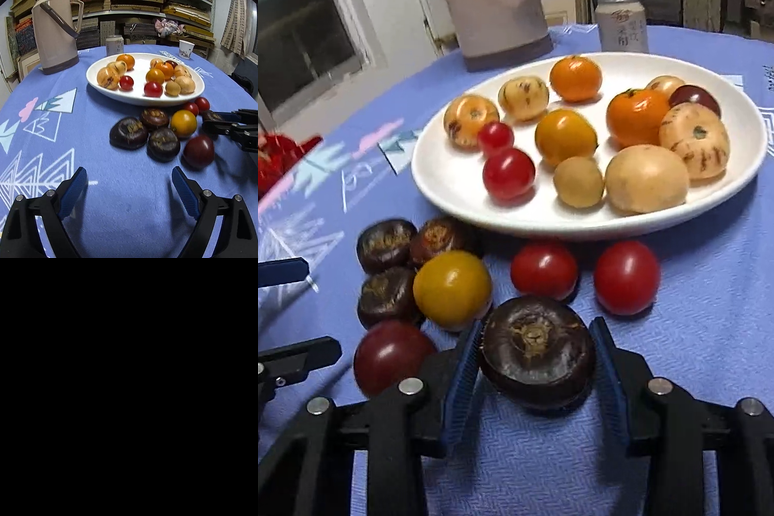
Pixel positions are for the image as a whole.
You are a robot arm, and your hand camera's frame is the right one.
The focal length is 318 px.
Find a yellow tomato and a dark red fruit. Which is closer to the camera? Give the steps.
Yellow tomato: pixel (453, 287), depth ~ 13.1 cm
Dark red fruit: pixel (393, 355), depth ~ 11.1 cm
Comparison: 11.1 < 13.1
Closer: dark red fruit
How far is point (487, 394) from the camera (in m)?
0.127
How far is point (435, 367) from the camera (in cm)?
8.9
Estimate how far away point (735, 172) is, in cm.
15.0
